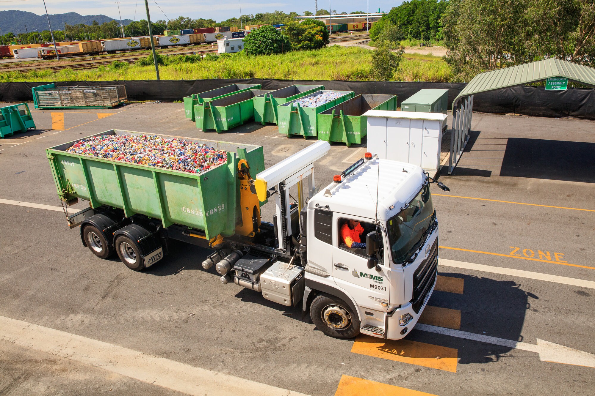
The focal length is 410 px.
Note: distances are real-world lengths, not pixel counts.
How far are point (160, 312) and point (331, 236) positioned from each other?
3.78 metres

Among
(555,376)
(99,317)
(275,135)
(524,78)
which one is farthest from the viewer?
(275,135)

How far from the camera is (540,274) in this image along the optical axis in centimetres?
808

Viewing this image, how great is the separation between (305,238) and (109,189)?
4596 mm

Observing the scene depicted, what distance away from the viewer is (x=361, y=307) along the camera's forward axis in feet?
19.7

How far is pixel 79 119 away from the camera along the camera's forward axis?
2494 centimetres

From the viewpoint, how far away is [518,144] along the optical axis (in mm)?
16328

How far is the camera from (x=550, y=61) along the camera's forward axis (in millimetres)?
15023

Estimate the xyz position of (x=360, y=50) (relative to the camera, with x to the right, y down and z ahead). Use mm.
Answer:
(7878, -18389, 50719)

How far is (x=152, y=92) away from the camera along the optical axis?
2858cm

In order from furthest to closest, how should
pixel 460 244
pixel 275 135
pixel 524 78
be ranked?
1. pixel 275 135
2. pixel 524 78
3. pixel 460 244

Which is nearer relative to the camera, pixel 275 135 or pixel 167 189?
pixel 167 189

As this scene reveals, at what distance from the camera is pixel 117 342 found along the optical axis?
270 inches

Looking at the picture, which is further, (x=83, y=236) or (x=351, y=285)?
(x=83, y=236)

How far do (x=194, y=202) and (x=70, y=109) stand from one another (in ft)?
83.5

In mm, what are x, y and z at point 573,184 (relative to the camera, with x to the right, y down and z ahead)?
(8500, -430, 12523)

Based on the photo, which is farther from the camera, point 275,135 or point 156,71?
point 156,71

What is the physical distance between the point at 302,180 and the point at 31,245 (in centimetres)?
745

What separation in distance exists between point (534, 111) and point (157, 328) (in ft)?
66.3

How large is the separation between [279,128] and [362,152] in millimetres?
4612

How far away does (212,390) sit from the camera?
579 centimetres

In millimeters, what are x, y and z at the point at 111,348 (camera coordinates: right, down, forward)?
(-3075, 2484, 6715)

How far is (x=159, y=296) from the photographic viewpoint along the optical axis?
8008 mm
